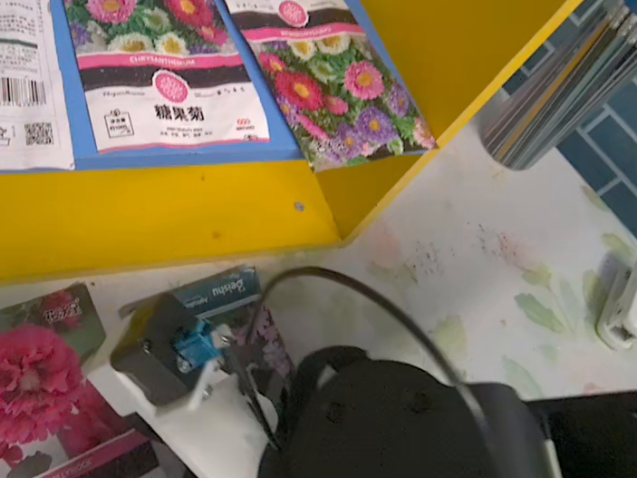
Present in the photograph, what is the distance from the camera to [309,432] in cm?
21.3

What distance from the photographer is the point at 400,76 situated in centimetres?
47.5

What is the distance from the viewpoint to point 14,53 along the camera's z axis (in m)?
0.315

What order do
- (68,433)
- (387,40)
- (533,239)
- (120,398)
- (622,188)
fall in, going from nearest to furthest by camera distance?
1. (120,398)
2. (68,433)
3. (387,40)
4. (533,239)
5. (622,188)

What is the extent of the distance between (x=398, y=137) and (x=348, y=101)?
41 millimetres

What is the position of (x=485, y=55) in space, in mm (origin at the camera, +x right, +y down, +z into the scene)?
(104, -113, 421)

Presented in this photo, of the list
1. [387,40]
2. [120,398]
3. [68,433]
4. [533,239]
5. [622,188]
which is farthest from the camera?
[622,188]

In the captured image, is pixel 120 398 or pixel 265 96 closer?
pixel 120 398

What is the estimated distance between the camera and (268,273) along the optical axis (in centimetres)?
51.1

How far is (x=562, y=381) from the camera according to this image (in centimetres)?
60.5

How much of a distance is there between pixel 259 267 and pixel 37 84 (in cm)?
24.5

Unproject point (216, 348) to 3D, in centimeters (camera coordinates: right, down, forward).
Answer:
(-4.7, 4.5, 26.9)

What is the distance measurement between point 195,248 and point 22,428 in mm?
176

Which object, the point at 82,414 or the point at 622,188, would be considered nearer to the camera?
the point at 82,414

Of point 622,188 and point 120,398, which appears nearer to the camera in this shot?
point 120,398

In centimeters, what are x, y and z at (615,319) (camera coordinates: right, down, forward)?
(26.2, 6.5, 64.8)

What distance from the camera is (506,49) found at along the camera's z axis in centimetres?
40.7

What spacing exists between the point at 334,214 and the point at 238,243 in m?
0.102

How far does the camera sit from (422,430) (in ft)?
0.663

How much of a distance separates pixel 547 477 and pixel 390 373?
6.1 cm

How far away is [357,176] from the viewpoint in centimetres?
52.6

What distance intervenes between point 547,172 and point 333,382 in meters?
0.596

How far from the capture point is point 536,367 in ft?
1.964
